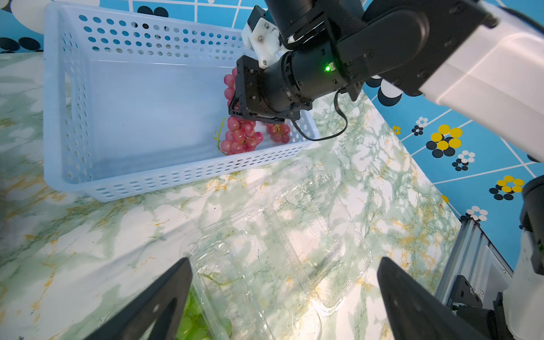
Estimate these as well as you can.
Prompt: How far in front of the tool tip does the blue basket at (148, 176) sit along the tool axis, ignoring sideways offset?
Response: 12.8 cm.

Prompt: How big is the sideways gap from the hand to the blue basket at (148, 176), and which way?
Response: Left: 15.6 cm.

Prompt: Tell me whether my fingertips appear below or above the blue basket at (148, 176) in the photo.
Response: Below.

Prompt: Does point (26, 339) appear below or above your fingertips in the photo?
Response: Below.

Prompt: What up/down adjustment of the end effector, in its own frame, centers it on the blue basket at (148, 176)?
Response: Down: 2.9 cm.

